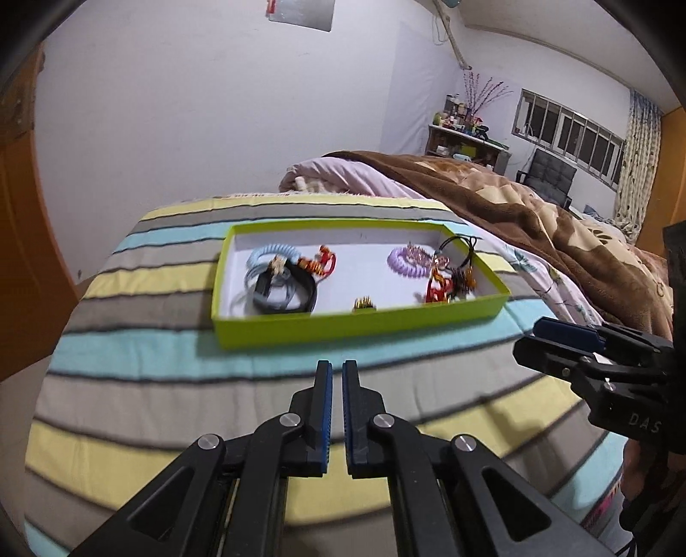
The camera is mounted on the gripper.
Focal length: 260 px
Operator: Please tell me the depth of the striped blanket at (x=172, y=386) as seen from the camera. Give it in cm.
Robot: approx. 15.6 centimetres
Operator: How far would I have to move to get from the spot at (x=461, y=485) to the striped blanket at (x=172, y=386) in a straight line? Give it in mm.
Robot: approx. 187 millimetres
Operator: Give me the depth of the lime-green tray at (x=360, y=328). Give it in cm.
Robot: approx. 20.5 centimetres
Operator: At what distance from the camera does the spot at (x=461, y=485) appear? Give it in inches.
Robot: approx. 2.0 inches
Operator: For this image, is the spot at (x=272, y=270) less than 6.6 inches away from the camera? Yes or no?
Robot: no
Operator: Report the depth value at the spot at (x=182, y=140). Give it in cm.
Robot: approx. 86.7 centimetres
